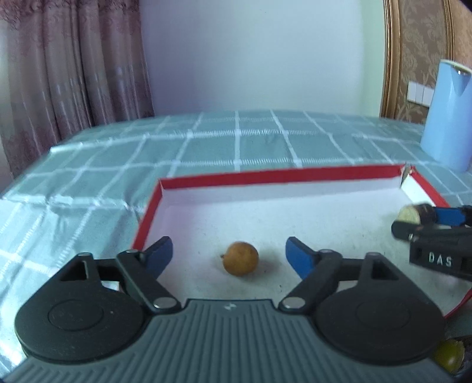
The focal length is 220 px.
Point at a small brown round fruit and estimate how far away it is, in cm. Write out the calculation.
Location: (241, 257)
Edges: (230, 274), (251, 244)
Apparent size = √((251 − 230)² + (274 − 244)²) = 37 px
Physical size ≈ 2.7 cm
Distance from the camera = focal length × physical size ÷ apparent size = 220 × 2.7 ÷ 37 = 16.1 cm
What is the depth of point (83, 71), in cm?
69.8
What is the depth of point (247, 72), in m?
0.964
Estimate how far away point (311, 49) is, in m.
0.814
